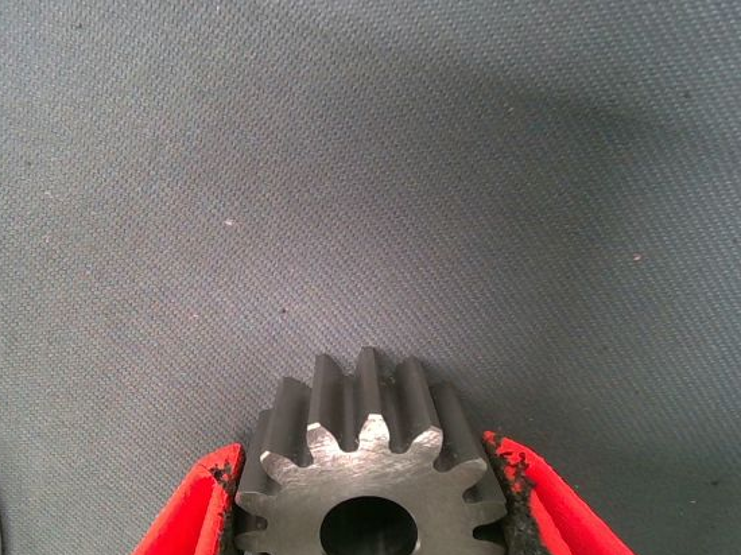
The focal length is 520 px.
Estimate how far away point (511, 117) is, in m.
0.08
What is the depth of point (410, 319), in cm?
8.9
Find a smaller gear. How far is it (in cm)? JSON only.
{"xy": [367, 519], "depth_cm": 8.6}
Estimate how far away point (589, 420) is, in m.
0.09
